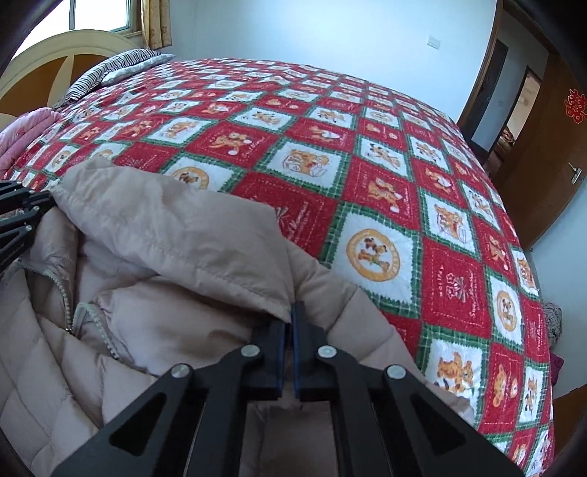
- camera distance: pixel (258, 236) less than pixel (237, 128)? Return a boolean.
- true
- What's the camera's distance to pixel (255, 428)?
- roughly 0.083 m
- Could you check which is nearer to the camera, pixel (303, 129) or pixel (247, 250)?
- pixel (247, 250)
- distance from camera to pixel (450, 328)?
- roughly 0.141 m
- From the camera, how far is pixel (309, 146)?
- roughly 0.261 m
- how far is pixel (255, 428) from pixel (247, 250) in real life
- roughly 0.091 m
